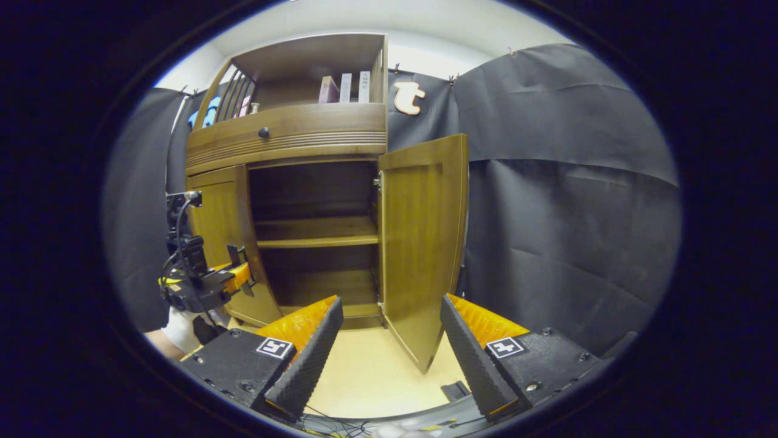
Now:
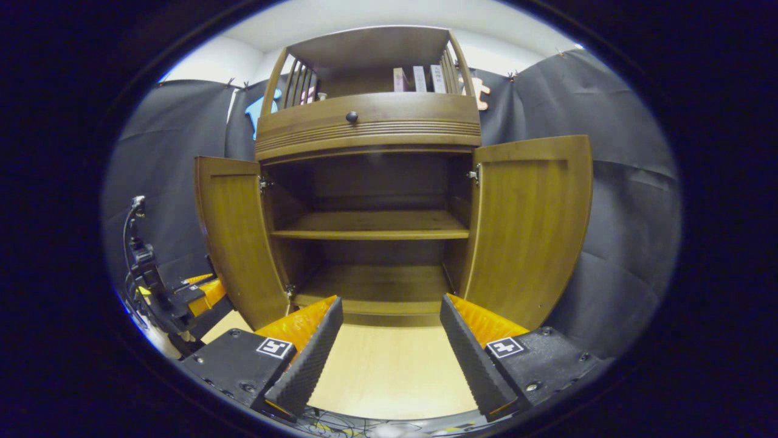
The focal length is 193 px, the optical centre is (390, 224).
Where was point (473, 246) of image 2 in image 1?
[382, 250]
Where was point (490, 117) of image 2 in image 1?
[421, 122]
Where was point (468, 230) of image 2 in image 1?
[377, 235]
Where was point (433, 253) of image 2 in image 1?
[362, 258]
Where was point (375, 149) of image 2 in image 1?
[285, 162]
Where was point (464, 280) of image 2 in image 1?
[381, 283]
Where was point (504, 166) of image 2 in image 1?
[398, 173]
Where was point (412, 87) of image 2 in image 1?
[337, 96]
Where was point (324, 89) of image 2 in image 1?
[259, 98]
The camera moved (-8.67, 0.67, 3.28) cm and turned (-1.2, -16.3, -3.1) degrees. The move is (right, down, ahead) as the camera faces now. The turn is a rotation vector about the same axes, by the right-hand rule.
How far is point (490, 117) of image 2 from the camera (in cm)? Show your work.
In image 1: (421, 122)
Lens distortion: too large to triangulate
Depth by eye ≈ 84.3 cm
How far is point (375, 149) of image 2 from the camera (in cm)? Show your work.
In image 1: (285, 162)
Lens distortion: too large to triangulate
Depth by eye ≈ 39.1 cm
